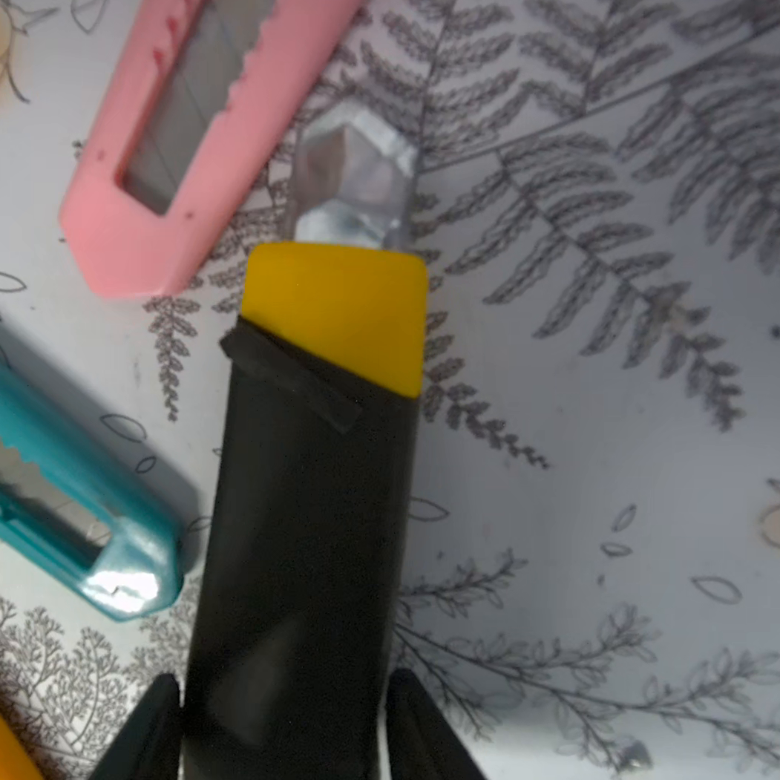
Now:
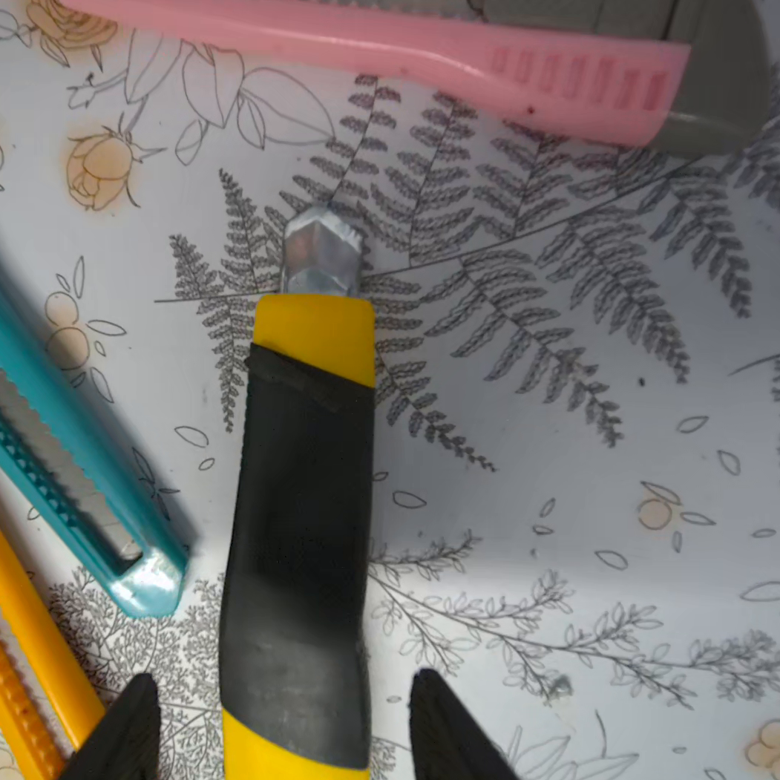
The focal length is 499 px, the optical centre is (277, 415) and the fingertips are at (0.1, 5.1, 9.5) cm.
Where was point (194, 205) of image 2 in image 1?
[102, 93]
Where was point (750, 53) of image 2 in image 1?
out of view
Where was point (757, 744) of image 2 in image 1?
out of view
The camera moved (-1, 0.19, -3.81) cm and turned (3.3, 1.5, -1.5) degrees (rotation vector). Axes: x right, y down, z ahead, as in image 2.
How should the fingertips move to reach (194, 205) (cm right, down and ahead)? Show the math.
Match in image 1: (102, 93)
Lens distortion: small
Without the rotation = (102, 93) rotated by (-3.3, -1.5, 1.5) degrees = (102, 125)
Disparity in x = 102 - 194 = -92 px
Pixels from centre = 102 - 277 = -175 px
Depth = (focal length * move right - pixels from centre * move ahead) / disparity = (499 * (-1) - (-175) * (-3.81)) / (-92) = (-499 - 666.75) / (-92) = -1165.75 / (-92) = 12.7 cm
Right of the camera ≈ -2.1 cm
Down from the camera ≈ -5.0 cm
Offset = (right, down, depth) - fingertips = (-2.1, -5.0, 12.7) - (0.1, 5.1, 9.5) = (-2.2, -10.1, 3.2) cm
Between the fingers? no
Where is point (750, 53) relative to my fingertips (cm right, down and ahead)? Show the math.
Match in image 1: out of view, so can't triangulate
Depth ≈ 9.7 cm
Right of the camera ≈ 9.2 cm
Down from the camera ≈ -6.6 cm
Offset = (right, down, depth) - fingertips = (9.2, -6.6, 9.7) - (0.1, 5.1, 9.5) = (9.1, -11.7, 0.2) cm
Between the fingers? no
